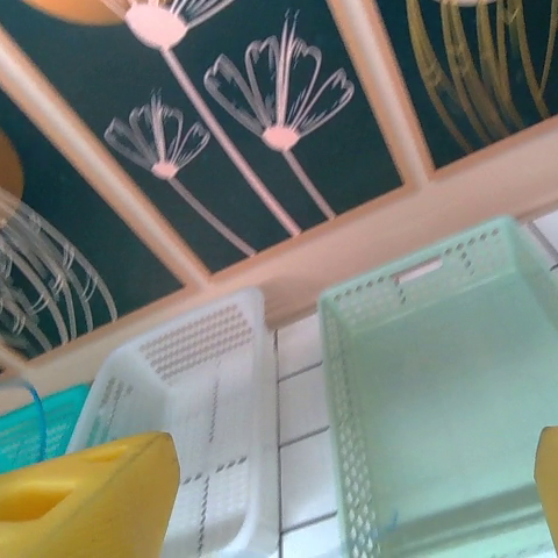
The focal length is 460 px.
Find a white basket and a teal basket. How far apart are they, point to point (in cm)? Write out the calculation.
White basket: pixel (194, 380), depth ≈ 68.9 cm
Teal basket: pixel (8, 442), depth ≈ 67.7 cm
Offset in the image plane ≈ 28.9 cm
Depth offset = 68.9 - 67.7 = 1.2 cm
Total distance = √(offset in the image plane² + depth offset²) = √(28.9² + 1.2²) = 28.9 cm
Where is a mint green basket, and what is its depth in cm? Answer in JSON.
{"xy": [459, 349], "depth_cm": 53.4}
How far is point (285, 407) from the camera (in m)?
0.588
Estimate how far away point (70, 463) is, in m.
0.076
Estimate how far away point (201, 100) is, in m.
0.521
